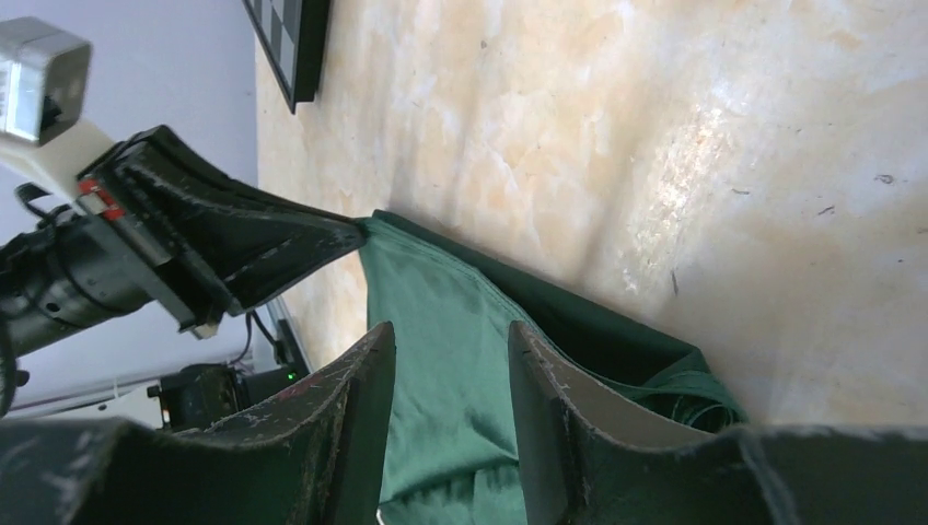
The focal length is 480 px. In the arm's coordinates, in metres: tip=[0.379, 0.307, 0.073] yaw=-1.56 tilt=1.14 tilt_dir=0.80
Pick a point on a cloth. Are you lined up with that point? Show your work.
Cloth: pixel (449, 295)
Going straight down, the gripper lands at: (567, 308)
Gap right in the image ≈ -0.085 m
Gap up in the image ≈ -0.012 m (as if seen from straight overhead; perspective puts the point's pixel above the landing spot)
Image right, in the arm's axes = (cos(yaw), sin(yaw)) = (cos(-1.56), sin(-1.56)) = (0.011, -1.000)
Image up, in the arm's axes = (-sin(yaw), cos(yaw)) = (1.000, 0.011)
Move = gap right * image right + gap up * image up = -0.085 * (0.011, -1.000) + (-0.012) * (1.000, 0.011) = (-0.013, 0.085) m
Goal = tip + move = (0.379, 0.307) + (-0.013, 0.085) = (0.366, 0.392) m
Distance to move = sqrt((-0.013)^2 + 0.085^2) = 0.086 m
Lined up (within 0.02 m)? 0.086 >= 0.02, so no
